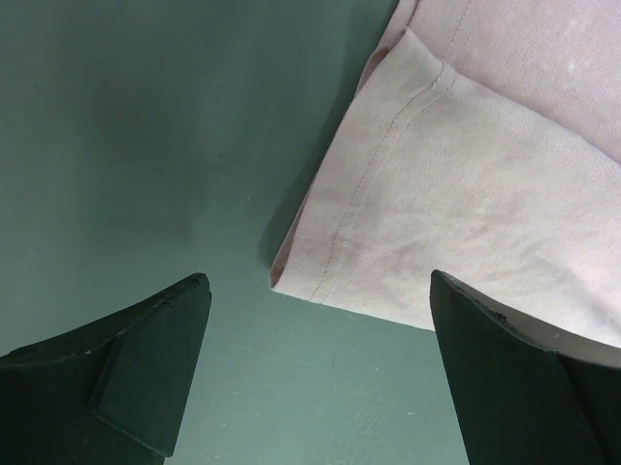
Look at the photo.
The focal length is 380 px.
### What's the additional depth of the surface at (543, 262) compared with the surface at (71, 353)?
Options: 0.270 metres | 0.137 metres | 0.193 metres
0.137 metres

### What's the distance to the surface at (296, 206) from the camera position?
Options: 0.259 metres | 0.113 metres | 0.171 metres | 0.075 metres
0.171 metres

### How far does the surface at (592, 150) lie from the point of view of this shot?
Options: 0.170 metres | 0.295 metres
0.170 metres

